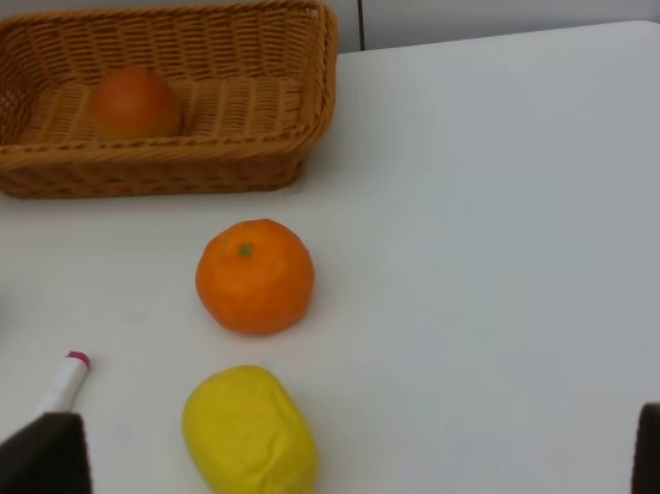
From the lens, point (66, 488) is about 11 cm away.
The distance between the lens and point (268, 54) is 64 cm.
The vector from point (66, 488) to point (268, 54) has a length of 57 cm.
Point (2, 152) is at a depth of 49 cm.
